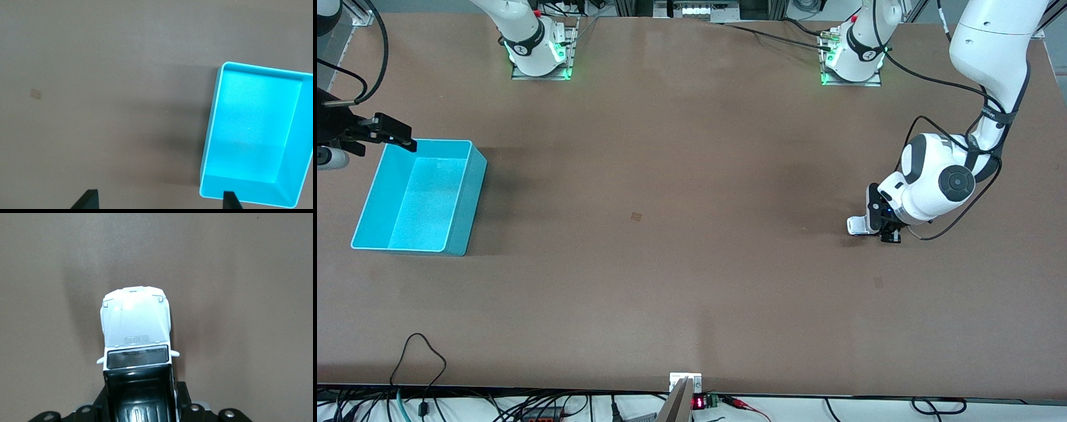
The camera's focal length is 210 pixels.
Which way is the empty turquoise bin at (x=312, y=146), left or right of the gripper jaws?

Right.

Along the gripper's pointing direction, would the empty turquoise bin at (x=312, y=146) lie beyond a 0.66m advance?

No.

